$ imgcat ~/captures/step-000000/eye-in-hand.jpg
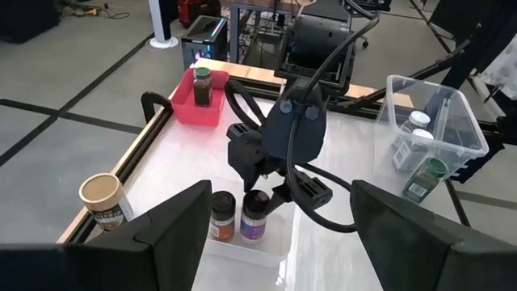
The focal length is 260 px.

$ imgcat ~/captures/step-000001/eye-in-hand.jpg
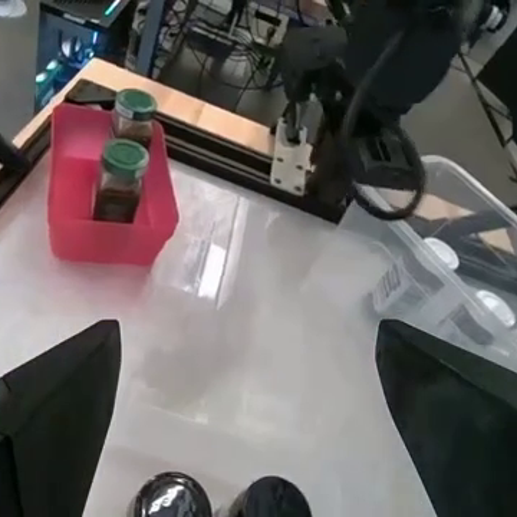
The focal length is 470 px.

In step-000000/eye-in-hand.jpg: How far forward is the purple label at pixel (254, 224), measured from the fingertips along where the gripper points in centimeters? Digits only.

26.6

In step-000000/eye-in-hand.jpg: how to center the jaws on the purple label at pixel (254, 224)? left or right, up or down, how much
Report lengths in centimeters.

2.0 to the left, 21.1 down

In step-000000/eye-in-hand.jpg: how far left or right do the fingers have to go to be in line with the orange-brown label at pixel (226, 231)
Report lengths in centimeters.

7.0 to the left

